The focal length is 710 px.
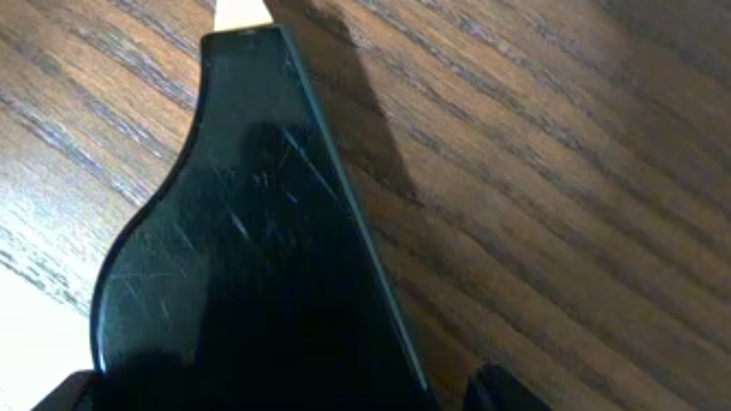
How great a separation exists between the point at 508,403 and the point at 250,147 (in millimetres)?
43

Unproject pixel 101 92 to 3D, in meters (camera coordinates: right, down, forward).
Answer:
(-0.038, -0.016, 0.097)

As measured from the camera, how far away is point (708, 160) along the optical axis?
108 mm

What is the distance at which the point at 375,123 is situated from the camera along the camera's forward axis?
102mm

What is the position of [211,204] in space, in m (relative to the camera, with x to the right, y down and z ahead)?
(-0.019, 0.000, 0.084)

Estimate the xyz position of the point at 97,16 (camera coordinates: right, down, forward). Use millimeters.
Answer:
(-38, -27, 97)

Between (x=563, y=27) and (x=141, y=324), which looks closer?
(x=141, y=324)

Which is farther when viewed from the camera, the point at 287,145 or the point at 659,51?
the point at 659,51

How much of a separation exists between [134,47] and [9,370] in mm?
50

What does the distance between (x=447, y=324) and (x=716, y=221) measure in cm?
4.2

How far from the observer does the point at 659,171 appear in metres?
0.107

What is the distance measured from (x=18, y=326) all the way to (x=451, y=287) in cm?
6.2

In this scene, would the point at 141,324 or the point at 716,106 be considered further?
the point at 716,106

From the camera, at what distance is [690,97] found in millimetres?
107

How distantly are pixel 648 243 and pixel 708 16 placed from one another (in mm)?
34

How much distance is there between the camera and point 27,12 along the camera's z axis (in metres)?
0.096

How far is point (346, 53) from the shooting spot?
10.1 centimetres

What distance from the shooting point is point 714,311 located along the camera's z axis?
10.9 centimetres

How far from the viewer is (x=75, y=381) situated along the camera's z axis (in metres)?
0.086

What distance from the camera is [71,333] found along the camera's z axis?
0.323ft

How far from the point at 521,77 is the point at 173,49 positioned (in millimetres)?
50
